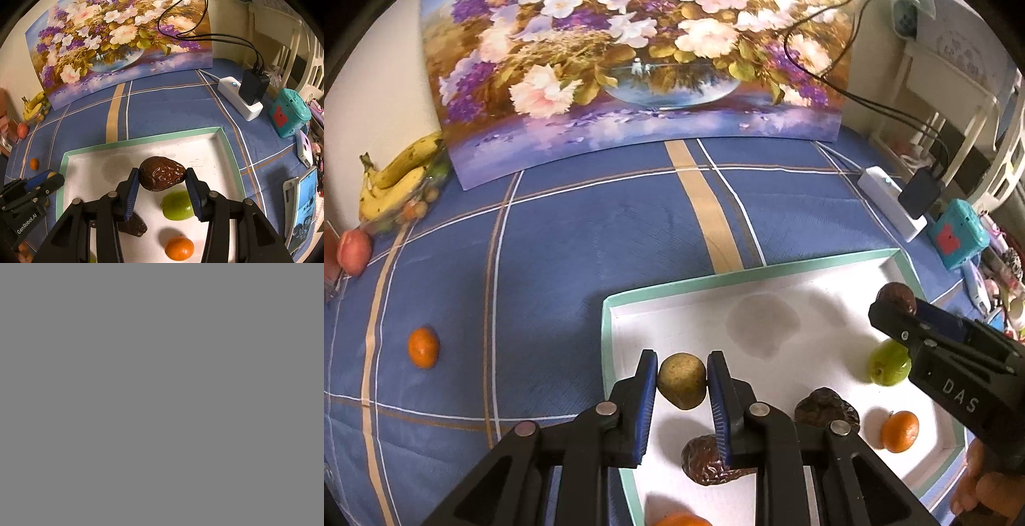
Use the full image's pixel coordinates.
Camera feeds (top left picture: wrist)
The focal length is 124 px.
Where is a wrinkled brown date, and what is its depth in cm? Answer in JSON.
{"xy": [162, 174], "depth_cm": 10.2}
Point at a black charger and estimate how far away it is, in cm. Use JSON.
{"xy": [253, 87], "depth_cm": 15.8}
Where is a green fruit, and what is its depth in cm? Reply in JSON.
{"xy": [177, 205], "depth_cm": 12.1}
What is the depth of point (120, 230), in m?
0.120
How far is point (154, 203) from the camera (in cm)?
15.7
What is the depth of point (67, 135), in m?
0.253
